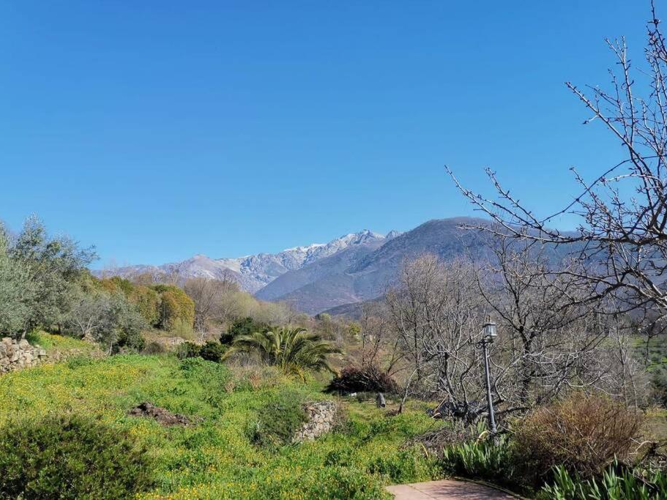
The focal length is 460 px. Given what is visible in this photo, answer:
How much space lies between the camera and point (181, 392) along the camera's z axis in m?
13.4

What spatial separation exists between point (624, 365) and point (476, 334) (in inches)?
329

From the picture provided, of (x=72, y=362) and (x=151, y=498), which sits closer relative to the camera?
(x=151, y=498)

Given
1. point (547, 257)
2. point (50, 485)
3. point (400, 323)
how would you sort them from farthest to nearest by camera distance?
point (400, 323) → point (547, 257) → point (50, 485)

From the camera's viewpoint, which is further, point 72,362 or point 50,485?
point 72,362

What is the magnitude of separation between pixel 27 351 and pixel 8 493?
11.7m

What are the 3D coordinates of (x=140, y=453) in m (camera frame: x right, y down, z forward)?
(-2.35, 2.48, 5.59)

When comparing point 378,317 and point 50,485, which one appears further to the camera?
point 378,317

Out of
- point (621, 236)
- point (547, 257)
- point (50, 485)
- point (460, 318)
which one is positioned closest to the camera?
point (621, 236)

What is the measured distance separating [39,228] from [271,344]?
13307 millimetres

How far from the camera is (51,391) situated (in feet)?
36.9

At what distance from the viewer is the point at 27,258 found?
73.2ft

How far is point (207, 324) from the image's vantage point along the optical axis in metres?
47.0

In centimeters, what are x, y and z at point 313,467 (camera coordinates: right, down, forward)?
(-31, 345, 726)

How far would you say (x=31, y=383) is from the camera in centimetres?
1155

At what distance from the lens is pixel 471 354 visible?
11805mm

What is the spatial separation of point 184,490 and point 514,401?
21.4ft

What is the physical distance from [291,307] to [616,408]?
55140 mm

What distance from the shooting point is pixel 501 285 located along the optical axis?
12405mm

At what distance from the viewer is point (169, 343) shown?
98.4 feet

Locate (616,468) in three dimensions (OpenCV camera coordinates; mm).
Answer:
(3317, 2556, 5323)

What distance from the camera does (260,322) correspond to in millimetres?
39692

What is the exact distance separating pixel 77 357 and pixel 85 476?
1409 centimetres
